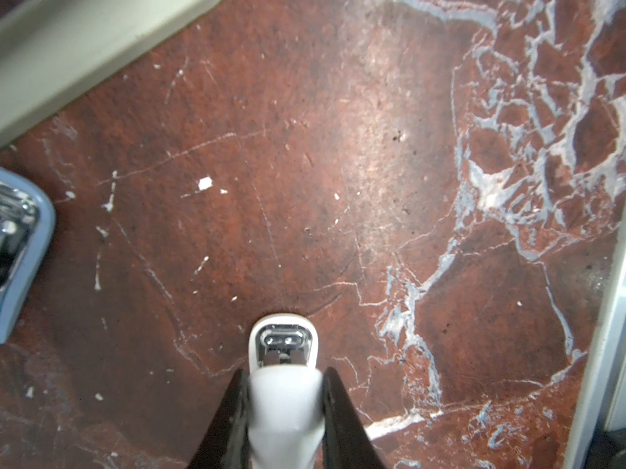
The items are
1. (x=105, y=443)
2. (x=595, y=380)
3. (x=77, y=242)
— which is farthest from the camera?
(x=595, y=380)

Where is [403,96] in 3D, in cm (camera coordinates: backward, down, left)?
(-9.7, -4.6, -3.2)

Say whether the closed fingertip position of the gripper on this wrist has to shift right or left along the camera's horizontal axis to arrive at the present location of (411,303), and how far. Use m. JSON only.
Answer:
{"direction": "right", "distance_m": 0.053}

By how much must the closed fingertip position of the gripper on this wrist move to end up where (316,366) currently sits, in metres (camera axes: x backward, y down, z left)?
(-0.027, 0.006, -0.011)

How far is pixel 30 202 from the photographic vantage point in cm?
7.5

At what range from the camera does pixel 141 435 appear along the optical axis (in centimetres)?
11.3

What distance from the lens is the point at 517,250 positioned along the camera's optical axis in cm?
12.6

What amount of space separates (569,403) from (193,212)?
22.0cm

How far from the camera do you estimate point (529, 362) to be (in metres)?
0.15

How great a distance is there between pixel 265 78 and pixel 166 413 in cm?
13.6

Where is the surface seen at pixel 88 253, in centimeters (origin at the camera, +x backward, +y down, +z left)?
(-8.8, 0.7, 8.2)

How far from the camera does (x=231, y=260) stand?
0.328 ft

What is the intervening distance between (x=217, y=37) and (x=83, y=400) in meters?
0.14

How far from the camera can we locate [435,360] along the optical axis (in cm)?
13.4

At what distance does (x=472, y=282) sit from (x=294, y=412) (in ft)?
0.31

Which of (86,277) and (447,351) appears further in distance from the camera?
(447,351)

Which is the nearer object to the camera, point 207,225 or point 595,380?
point 207,225

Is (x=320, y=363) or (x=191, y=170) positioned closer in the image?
(x=191, y=170)

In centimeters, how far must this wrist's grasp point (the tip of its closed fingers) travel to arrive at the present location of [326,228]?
5.6

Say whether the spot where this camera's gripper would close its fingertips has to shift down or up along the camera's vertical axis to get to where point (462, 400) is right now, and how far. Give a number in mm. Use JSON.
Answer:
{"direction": "down", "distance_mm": 30}

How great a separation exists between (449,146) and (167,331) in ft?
0.43

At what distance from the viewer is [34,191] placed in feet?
0.25

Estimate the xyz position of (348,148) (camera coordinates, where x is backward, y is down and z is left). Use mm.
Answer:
(-98, -30, -12)

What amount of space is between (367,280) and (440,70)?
0.08 meters

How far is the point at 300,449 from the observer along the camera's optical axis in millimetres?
79

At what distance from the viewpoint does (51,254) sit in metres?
0.09

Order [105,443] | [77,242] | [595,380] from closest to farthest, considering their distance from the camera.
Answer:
[77,242] < [105,443] < [595,380]
